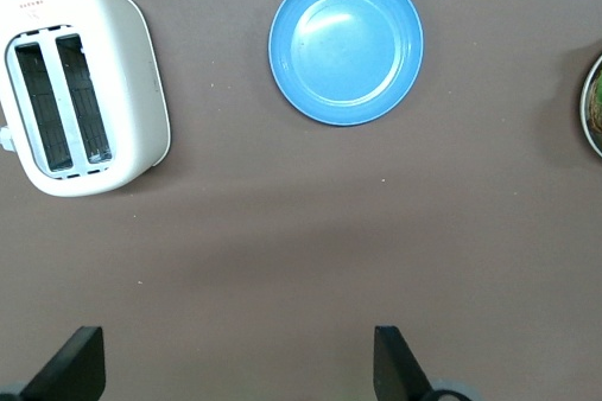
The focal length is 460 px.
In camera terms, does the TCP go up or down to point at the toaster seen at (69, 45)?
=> up
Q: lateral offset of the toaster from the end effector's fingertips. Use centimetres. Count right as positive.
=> -20.0
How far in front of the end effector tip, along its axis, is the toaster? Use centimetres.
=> 33.0
